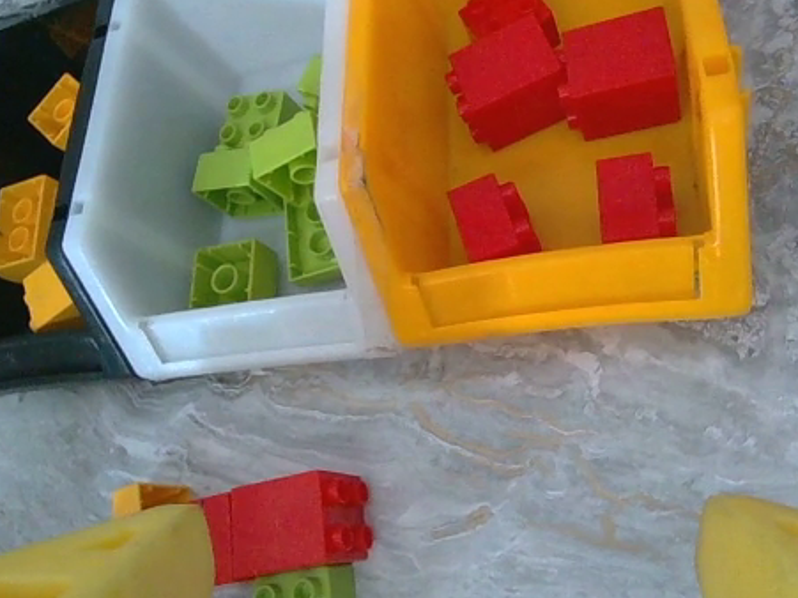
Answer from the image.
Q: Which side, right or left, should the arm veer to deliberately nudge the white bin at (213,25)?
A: Left
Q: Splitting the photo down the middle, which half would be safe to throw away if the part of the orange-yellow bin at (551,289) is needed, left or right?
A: Left
